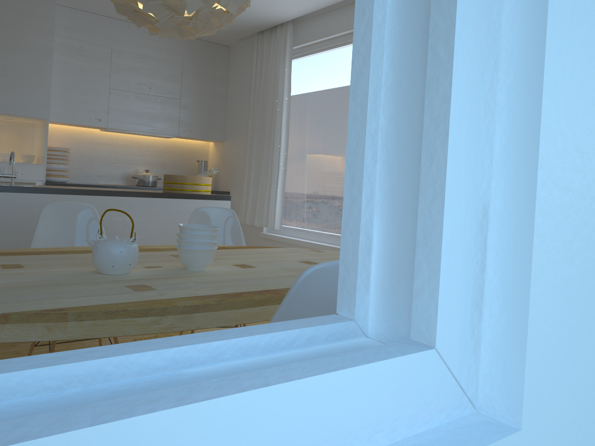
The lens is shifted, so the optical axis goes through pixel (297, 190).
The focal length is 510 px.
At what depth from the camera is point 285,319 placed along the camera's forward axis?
1.03 m

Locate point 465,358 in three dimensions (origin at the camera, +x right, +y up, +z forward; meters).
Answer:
(0.06, -0.06, 0.19)

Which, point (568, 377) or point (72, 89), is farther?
point (72, 89)

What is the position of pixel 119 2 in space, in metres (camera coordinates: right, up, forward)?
(-0.63, 0.67, 1.82)

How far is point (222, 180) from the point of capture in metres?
6.24

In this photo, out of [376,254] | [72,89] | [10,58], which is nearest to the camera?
[376,254]

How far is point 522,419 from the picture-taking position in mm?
184

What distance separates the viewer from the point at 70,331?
1196 mm

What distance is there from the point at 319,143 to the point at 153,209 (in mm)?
1894

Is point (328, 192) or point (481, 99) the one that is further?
point (328, 192)

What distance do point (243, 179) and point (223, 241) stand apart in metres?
2.83

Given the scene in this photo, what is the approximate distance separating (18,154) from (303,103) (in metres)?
2.95

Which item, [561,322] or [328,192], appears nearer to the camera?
[561,322]

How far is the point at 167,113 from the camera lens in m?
5.79

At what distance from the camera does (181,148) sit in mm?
6332

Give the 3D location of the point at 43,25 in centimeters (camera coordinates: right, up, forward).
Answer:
(-237, 155, 481)

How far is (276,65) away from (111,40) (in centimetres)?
177

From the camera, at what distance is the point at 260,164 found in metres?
5.40

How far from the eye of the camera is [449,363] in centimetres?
19

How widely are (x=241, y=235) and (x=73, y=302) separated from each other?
5.98ft

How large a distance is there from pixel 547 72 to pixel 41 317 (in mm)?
1240

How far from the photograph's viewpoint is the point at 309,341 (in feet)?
0.65

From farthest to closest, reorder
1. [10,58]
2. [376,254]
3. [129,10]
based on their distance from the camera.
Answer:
[10,58], [129,10], [376,254]
